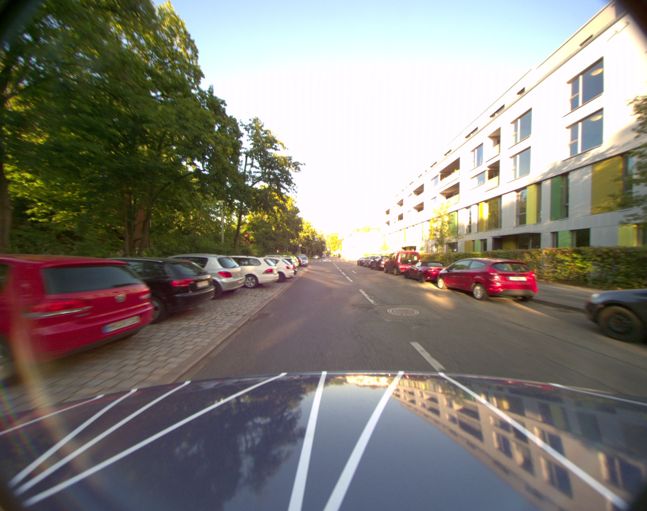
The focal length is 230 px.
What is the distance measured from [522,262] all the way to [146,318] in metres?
17.0

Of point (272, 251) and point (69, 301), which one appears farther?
point (272, 251)

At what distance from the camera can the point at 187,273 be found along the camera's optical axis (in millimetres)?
5690

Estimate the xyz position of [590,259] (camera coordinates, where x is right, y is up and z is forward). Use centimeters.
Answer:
(1206, -5, 1030)

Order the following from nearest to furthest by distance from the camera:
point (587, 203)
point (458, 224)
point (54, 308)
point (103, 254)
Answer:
point (54, 308) → point (103, 254) → point (587, 203) → point (458, 224)

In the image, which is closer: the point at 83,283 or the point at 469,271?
the point at 83,283

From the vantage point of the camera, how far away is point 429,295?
30.7 feet

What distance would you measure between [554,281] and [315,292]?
40.2 feet

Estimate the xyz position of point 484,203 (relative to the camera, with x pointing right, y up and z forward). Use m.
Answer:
(15.64, 5.35, 22.29)

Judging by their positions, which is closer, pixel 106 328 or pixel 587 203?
pixel 106 328

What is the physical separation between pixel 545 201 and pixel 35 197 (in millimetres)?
32402

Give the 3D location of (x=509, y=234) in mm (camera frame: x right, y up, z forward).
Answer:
(15624, 1991, 19182)

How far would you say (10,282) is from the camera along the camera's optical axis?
8.75 feet

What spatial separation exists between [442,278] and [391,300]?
11.3 ft

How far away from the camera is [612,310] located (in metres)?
4.16

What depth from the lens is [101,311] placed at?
10.1 feet

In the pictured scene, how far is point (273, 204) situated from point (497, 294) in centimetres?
1216

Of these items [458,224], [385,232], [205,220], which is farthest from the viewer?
[385,232]

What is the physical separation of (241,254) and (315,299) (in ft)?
36.2

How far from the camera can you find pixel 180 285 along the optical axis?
509cm

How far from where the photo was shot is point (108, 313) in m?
3.17

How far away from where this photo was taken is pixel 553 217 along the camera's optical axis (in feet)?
50.8

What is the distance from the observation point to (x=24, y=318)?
2514mm
